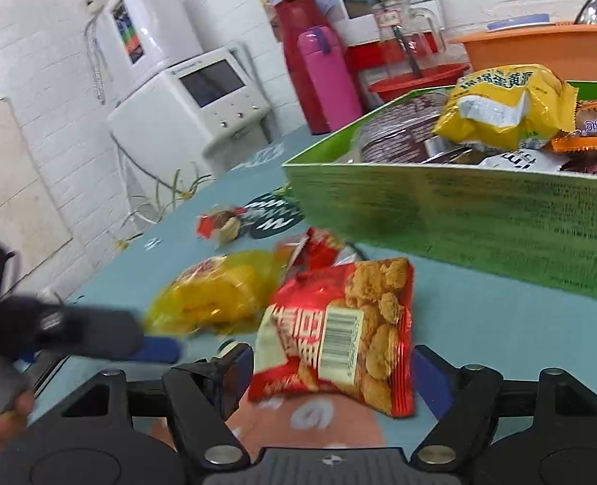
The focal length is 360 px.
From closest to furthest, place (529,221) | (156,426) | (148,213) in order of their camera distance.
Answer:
(529,221)
(156,426)
(148,213)

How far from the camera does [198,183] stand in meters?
0.833

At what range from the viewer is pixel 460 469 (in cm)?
4.9

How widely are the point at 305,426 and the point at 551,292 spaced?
146 mm

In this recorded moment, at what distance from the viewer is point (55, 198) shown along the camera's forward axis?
0.937m

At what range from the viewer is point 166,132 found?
82.7 centimetres

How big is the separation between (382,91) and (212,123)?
15.68 inches

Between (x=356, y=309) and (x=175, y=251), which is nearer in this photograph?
(x=356, y=309)

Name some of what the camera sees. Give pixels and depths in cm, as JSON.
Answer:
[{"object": "green box", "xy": [501, 217], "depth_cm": 16.2}, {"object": "yellow bag", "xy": [213, 290], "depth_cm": 23.6}, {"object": "pink flask", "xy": [326, 76], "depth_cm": 54.4}, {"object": "red snack packet", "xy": [345, 333], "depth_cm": 15.8}, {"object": "orange basin", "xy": [569, 56], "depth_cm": 27.9}]

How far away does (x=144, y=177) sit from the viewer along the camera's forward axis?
1024mm

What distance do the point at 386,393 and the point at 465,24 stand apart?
0.665 m

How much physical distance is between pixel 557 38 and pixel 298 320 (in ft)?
1.300

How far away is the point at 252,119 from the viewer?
33.56 inches

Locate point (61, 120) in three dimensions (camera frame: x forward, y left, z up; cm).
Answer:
(93.0, 76.4, 39.4)

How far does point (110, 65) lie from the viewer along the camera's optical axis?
0.843 metres

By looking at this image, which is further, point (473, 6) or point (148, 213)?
point (148, 213)

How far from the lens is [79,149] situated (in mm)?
987

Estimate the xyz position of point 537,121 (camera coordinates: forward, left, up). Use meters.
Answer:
(0.170, -0.136, 0.073)
